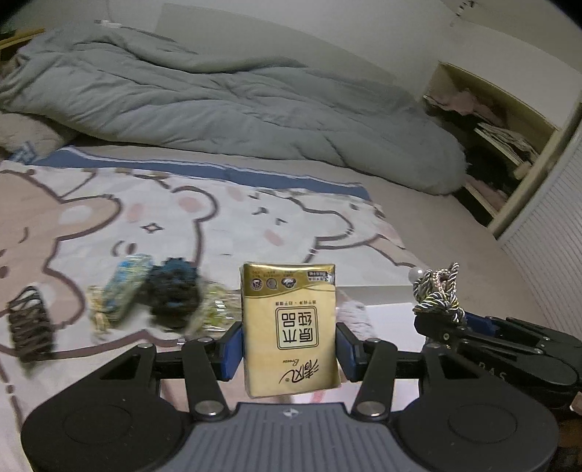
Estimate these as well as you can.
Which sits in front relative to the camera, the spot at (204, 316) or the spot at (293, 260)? The spot at (204, 316).
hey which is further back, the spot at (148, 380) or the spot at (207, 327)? The spot at (207, 327).
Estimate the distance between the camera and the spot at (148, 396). About 5.6cm.
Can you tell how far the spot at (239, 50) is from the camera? About 95.6cm.
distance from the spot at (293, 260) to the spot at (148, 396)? About 43.0cm.
